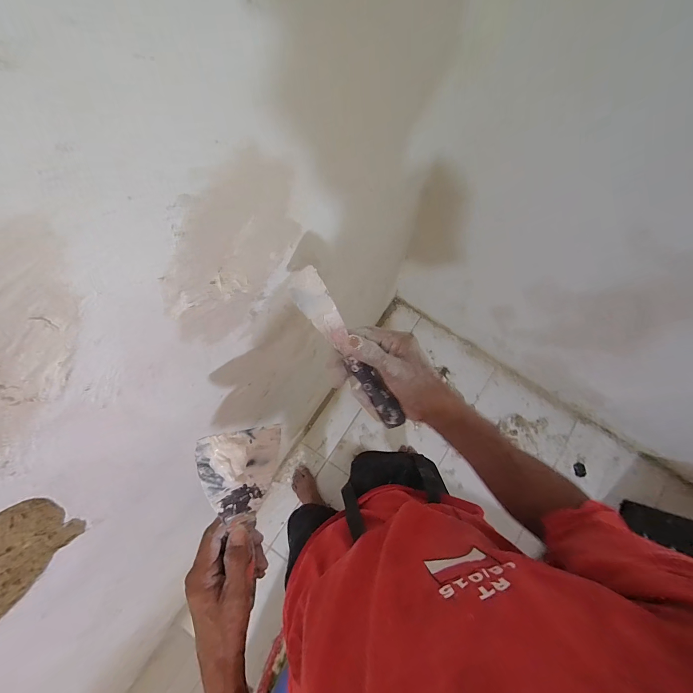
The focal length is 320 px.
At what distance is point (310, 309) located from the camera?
365mm

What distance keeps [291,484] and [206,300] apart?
1.26m

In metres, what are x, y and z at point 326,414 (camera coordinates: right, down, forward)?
(-0.088, 0.298, 1.404)

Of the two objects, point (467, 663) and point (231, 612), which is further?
point (231, 612)

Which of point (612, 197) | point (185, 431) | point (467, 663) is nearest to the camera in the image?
point (467, 663)

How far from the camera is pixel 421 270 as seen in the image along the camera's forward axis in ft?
4.57

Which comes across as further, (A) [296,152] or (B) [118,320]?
(A) [296,152]

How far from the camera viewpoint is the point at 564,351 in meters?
1.20

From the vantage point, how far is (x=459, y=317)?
4.705ft

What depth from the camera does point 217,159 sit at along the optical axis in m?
0.21

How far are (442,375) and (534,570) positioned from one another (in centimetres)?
123.1

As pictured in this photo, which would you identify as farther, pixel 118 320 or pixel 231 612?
pixel 231 612

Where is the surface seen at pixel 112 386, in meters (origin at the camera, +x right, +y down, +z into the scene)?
(-0.184, 0.031, 0.253)

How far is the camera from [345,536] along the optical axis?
0.48 meters

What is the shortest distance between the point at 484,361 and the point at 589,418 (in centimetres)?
47.7

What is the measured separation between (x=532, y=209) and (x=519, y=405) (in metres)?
0.89

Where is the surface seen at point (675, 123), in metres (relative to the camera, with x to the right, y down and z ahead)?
(0.453, -0.307, 0.443)

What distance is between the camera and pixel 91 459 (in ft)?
0.95

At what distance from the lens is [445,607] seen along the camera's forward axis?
24.9cm

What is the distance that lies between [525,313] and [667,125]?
767mm

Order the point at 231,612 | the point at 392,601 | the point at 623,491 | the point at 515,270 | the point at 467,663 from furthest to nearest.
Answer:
the point at 623,491 → the point at 515,270 → the point at 231,612 → the point at 392,601 → the point at 467,663

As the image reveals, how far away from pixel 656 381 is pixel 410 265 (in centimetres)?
91.8

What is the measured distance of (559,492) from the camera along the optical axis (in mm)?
351
